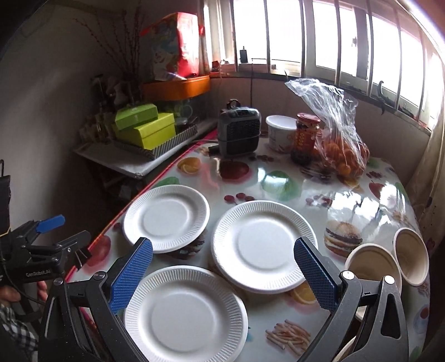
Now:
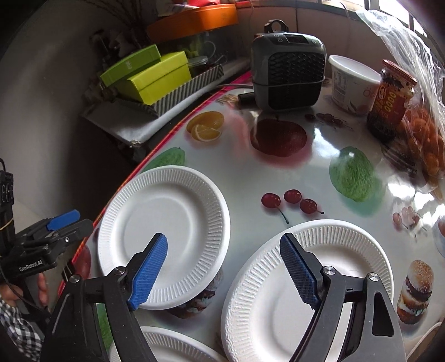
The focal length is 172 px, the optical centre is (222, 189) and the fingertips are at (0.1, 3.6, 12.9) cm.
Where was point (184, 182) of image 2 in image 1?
[182, 192]
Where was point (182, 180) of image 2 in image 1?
[180, 191]
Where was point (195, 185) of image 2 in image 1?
[189, 193]
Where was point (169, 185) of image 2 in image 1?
[172, 194]
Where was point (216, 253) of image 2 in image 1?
[202, 222]
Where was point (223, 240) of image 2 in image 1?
[206, 217]
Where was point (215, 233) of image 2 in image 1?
[202, 214]
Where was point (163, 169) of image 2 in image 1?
[167, 186]
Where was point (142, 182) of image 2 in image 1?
[153, 193]
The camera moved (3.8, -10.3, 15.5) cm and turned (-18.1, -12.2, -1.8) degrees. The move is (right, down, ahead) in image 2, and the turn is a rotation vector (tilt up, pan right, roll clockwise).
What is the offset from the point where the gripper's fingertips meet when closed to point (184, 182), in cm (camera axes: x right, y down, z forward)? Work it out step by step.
In image 1: (182, 192)
Lens distortion: small
Without the rotation = (182, 192) rotated by (18.1, 12.2, 1.8) degrees = (219, 136)
Disparity in y = 136 - 182 = -46 px
Pixels from centre = 136 - 189 = -53 px
Depth = (focal length × move down - pixels from centre × move ahead) / disparity = (172 × (-10.3) - (-53) × 15.5) / (-46) = (-1771.6 - (-821.5)) / (-46) = -950.1 / (-46) = 20.7 cm
Right of the camera = (x - centre x) × depth / focal length = (184 - 222) × 20.7 / 172 = -4.6 cm
Down from the camera = (y - centre y) × depth / focal length = (182 - 189) × 20.7 / 172 = -0.8 cm
Offset = (right, down, depth) - fingertips = (-4.6, -0.8, 20.7) - (0.1, 3.6, 12.9) = (-4.7, -4.4, 7.8) cm
Between the fingers? no
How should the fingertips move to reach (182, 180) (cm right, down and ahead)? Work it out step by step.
In image 1: (180, 191)
Lens distortion: small
Without the rotation = (180, 191) rotated by (18.1, 12.2, 1.8) degrees = (217, 135)
Disparity in y = 135 - 180 = -45 px
Pixels from centre = 135 - 189 = -54 px
Depth = (focal length × move down - pixels from centre × move ahead) / disparity = (172 × (-10.3) - (-54) × 15.5) / (-45) = (-1771.6 - (-837)) / (-45) = -934.6 / (-45) = 20.8 cm
Right of the camera = (x - centre x) × depth / focal length = (182 - 222) × 20.8 / 172 = -4.8 cm
Down from the camera = (y - centre y) × depth / focal length = (180 - 189) × 20.8 / 172 = -1.1 cm
Offset = (right, down, depth) - fingertips = (-4.8, -1.1, 20.8) - (0.1, 3.6, 12.9) = (-4.9, -4.7, 7.9) cm
Between the fingers? no
